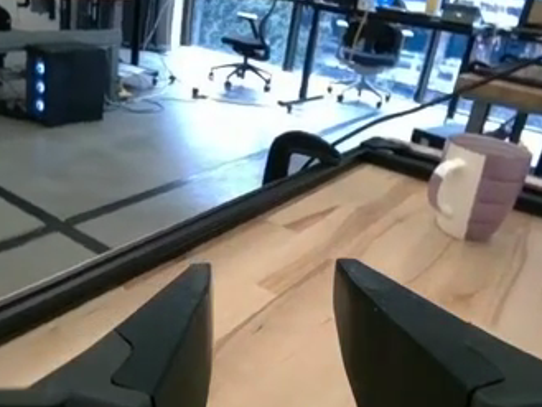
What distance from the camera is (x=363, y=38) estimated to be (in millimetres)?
4247

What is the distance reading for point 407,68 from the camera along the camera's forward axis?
450.2 cm

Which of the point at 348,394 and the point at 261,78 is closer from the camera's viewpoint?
the point at 348,394

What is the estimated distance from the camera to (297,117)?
13.231ft

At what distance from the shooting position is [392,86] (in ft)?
15.05

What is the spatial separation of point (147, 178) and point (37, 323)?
231.3cm

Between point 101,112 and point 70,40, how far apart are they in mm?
476

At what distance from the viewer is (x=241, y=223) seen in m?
0.56

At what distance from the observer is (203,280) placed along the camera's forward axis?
9.5 cm

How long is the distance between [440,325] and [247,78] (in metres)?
5.08

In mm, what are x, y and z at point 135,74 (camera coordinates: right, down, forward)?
(-1081, -1024, 4148)

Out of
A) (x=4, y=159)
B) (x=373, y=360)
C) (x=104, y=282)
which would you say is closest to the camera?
(x=373, y=360)

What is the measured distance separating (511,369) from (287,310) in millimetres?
371

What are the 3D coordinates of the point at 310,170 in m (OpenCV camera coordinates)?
(0.050, -0.044, 0.709)

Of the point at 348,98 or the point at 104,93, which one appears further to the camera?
the point at 348,98

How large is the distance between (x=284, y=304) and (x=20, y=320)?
7.86 inches

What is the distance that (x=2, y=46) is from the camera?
280.0cm

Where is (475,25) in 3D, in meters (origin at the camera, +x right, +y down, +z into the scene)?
(1.392, -1.227, 3.774)

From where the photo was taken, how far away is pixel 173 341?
70 mm

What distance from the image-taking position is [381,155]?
823 mm

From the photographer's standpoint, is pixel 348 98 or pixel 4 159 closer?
pixel 4 159

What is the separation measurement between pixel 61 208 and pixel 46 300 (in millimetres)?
1979

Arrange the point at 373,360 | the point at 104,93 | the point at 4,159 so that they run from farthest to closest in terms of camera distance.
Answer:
the point at 104,93
the point at 4,159
the point at 373,360
